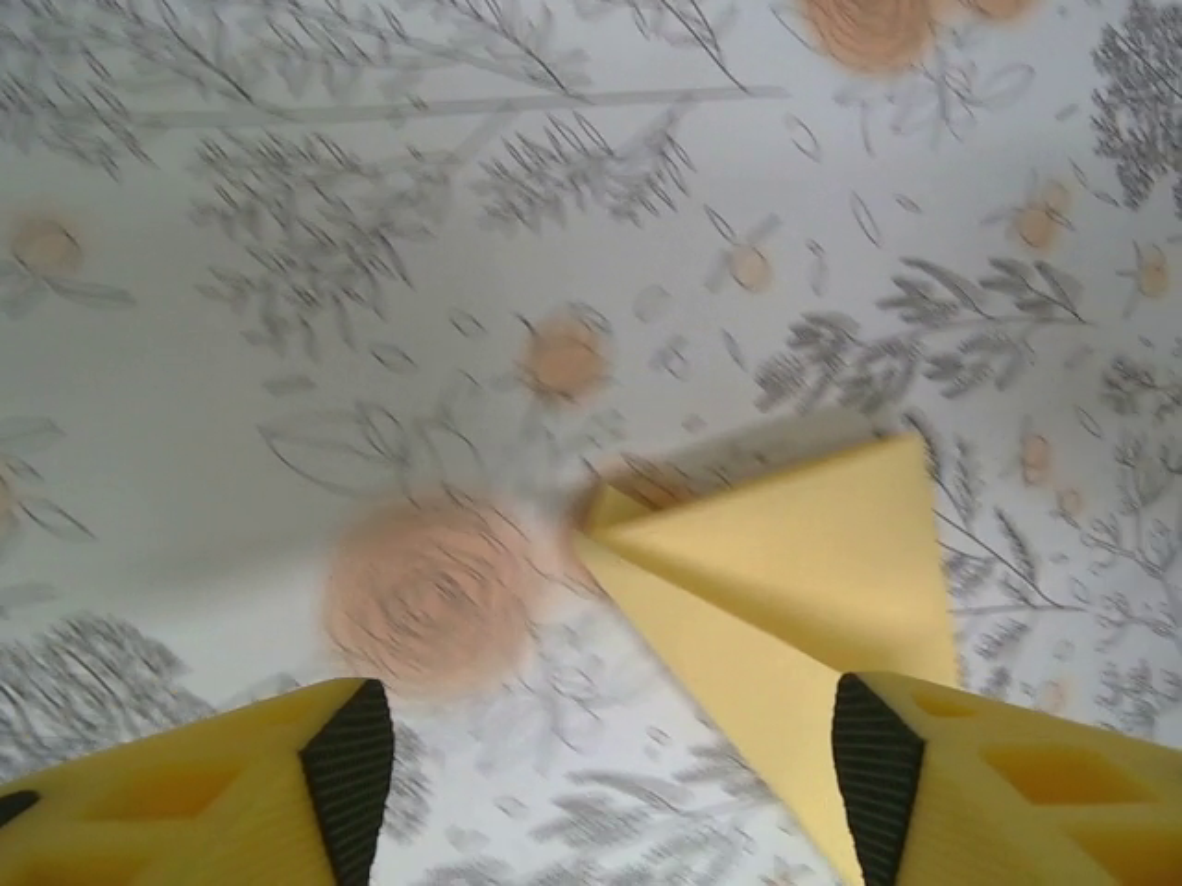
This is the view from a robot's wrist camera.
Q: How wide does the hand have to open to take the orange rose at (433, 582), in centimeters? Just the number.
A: 4.0
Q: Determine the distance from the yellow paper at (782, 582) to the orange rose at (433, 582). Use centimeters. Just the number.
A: 7.3
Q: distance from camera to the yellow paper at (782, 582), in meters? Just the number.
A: 0.154
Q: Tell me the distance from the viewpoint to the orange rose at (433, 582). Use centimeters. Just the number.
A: 14.0
